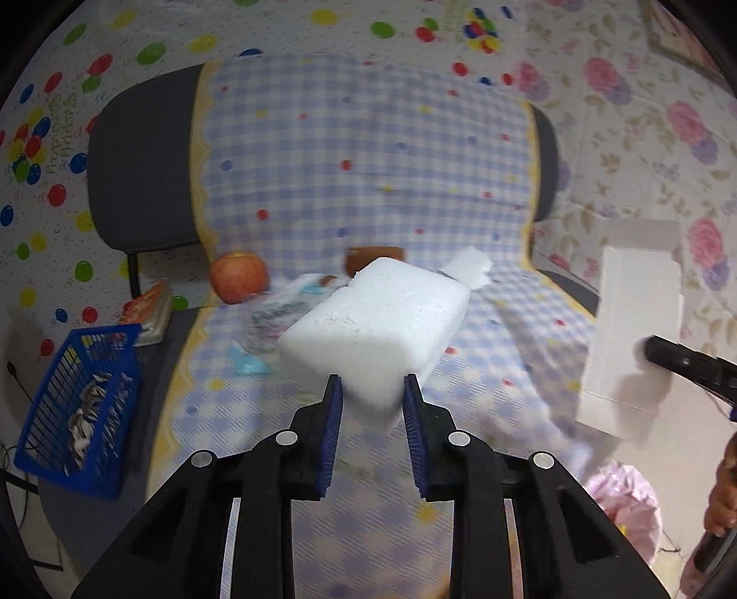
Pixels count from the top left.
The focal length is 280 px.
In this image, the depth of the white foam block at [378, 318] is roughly 0.141 metres.
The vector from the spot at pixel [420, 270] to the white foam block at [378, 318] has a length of 0.057 metres.
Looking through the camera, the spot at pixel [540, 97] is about 0.511 metres away.
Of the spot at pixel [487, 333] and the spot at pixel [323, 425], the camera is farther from the spot at pixel [487, 333].
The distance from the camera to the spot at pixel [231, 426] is 0.196 metres.
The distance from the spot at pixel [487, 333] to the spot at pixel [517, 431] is 0.136 metres.
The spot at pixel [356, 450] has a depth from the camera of 0.185 metres.
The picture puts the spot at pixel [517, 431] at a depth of 0.196 metres.
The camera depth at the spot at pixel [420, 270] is 0.180 metres.
